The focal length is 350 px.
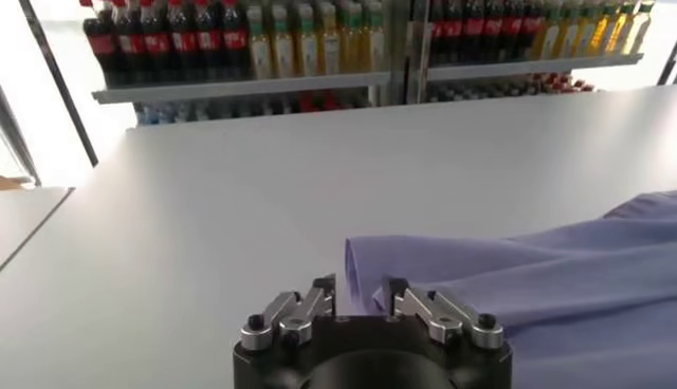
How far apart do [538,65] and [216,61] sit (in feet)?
3.552

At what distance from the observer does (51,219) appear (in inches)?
14.18

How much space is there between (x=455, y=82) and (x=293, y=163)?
1187 millimetres

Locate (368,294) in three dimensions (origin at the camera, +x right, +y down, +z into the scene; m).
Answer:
(0.023, 0.071, 0.263)

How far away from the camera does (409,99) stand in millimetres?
1094

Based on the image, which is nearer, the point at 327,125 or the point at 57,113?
the point at 327,125

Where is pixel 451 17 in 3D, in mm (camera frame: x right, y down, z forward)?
(357, -580, 1101)

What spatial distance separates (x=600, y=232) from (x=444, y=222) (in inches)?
5.43

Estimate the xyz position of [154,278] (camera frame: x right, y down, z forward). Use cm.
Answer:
(-15.7, 6.7, 29.6)

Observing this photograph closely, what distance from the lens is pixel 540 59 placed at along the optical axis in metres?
1.223

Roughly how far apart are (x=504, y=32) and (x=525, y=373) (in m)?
1.232

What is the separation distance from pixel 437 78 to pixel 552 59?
17.18 inches

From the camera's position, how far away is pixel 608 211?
37.3 cm

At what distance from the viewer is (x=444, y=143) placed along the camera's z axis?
51.2 centimetres

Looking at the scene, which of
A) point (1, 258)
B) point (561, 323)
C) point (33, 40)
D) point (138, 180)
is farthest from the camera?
point (33, 40)

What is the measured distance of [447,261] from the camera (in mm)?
280

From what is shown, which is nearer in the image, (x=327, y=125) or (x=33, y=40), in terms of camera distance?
(x=327, y=125)

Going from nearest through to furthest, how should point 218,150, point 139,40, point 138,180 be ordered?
point 138,180 → point 218,150 → point 139,40

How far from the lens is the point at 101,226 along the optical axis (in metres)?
0.354

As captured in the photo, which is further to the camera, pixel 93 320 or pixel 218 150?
pixel 218 150

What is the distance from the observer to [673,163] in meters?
0.461

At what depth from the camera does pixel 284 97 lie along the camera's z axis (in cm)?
131.4

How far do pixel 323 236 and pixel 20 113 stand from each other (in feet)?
6.312
